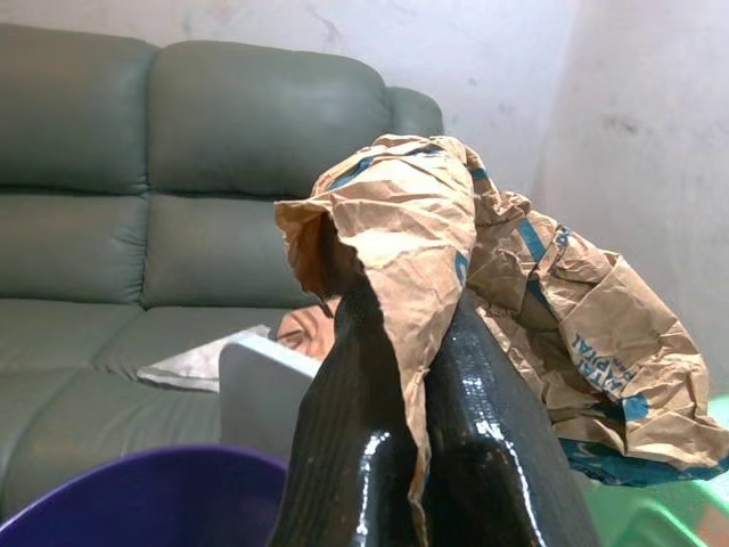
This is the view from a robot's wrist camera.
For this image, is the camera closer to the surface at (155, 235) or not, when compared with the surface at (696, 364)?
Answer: no
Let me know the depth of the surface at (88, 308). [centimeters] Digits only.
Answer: 94.1
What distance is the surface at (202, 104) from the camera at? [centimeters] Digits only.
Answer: 97.1
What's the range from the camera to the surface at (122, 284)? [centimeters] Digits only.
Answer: 98.1
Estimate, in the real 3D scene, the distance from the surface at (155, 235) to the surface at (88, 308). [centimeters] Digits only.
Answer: 19.9
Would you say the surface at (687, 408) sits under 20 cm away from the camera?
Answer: yes
